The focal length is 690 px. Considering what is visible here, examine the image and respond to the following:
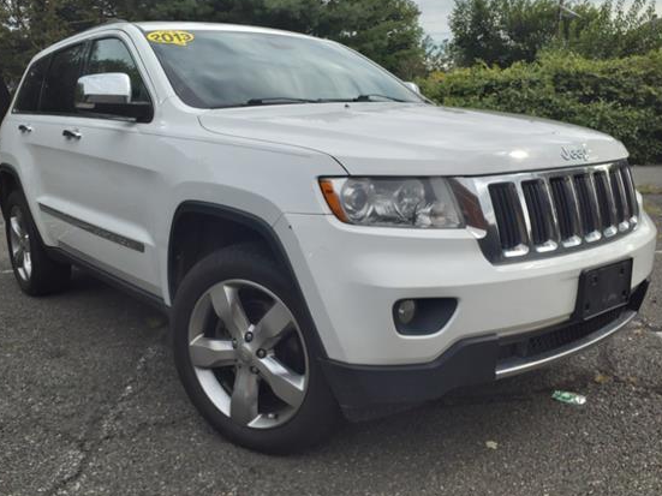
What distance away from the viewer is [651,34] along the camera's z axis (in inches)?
801

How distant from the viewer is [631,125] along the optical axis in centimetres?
1198

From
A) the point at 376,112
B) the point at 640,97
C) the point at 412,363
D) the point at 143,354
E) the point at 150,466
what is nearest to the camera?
the point at 412,363

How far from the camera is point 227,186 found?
257cm

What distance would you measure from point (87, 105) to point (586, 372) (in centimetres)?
282

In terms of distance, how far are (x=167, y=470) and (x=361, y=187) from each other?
1.33 m

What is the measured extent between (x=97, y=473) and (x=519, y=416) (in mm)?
1741

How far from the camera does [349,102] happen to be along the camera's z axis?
3462mm

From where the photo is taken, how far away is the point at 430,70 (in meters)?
36.4

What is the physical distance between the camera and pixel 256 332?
102 inches

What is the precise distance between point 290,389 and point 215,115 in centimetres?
120

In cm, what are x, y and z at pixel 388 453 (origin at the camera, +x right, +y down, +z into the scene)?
(23, 80, 271)

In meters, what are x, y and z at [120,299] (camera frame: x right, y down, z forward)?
(-1.49, 0.37, 4.87)

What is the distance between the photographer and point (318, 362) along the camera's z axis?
2.33m

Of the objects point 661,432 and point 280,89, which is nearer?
point 661,432

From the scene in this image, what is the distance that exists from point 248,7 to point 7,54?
6.41 meters

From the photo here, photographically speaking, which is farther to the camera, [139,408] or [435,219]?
[139,408]

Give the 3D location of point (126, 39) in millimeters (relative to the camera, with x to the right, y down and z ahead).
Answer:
(-1054, -1079, 3538)

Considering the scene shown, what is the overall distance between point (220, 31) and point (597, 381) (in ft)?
8.68

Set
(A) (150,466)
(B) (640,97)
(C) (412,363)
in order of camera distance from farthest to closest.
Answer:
(B) (640,97)
(A) (150,466)
(C) (412,363)

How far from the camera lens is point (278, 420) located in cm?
261

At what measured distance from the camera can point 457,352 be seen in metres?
2.22
